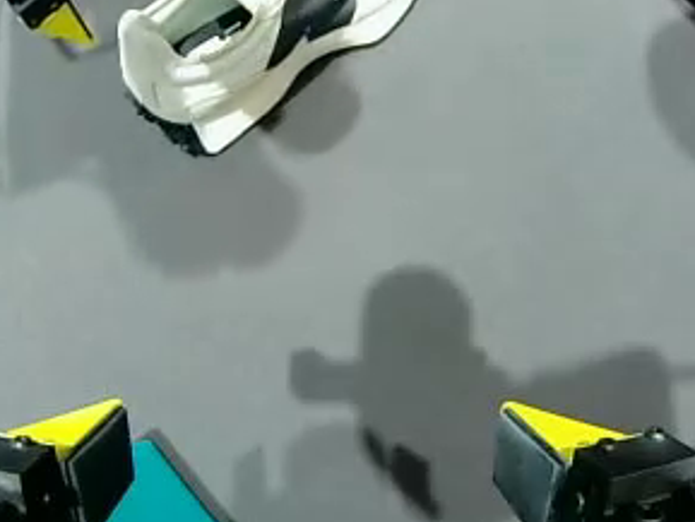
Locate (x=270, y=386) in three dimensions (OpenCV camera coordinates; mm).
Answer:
(-52, 85, 338)

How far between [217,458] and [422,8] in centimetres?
38.4

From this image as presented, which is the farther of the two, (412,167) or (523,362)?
(412,167)

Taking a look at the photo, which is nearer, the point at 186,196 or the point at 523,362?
the point at 523,362

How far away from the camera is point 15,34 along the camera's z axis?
40.6 cm

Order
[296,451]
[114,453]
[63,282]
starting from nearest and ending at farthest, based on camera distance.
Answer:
[114,453]
[296,451]
[63,282]

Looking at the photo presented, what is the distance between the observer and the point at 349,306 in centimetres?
34.5

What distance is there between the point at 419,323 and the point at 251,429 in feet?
0.45

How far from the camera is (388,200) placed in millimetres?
356

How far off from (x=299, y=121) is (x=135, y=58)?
13.5cm

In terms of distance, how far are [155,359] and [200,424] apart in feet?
0.19

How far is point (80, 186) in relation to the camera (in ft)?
1.21

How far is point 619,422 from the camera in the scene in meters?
0.32

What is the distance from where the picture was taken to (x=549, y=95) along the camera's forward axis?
36.5 centimetres

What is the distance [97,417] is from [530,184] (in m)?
0.33

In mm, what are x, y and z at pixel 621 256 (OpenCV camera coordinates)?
(204, -1, 340)

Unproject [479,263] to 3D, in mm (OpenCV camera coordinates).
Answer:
(92, 2, 345)

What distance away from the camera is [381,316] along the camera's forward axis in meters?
0.34

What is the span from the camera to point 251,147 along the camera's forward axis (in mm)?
369

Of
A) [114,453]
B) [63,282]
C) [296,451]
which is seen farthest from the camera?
[63,282]

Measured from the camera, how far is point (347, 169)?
1.187 feet

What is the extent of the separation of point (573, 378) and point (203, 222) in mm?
288

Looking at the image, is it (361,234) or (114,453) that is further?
(361,234)
